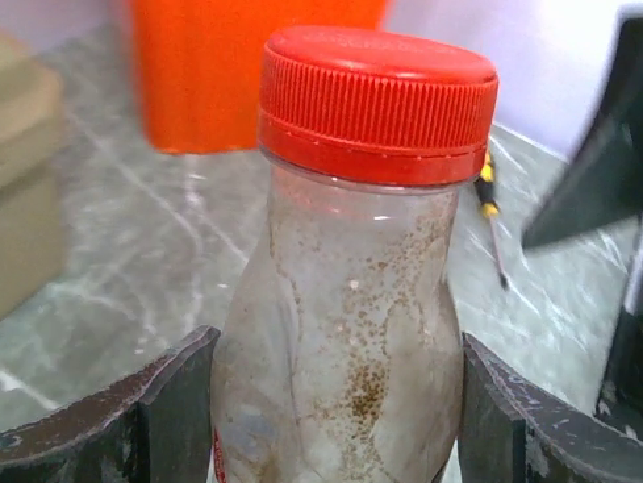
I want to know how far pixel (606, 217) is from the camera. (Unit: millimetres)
270 mm

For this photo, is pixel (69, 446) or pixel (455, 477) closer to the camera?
Pixel (69, 446)

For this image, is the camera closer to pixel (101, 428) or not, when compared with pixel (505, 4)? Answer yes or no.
Yes

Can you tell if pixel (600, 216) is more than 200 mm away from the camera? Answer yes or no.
Yes

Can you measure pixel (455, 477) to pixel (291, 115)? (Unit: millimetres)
417 mm

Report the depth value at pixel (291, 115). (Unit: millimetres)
87 mm

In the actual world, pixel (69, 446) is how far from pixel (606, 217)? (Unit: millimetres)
264 mm

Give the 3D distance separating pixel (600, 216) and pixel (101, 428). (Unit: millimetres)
253 mm

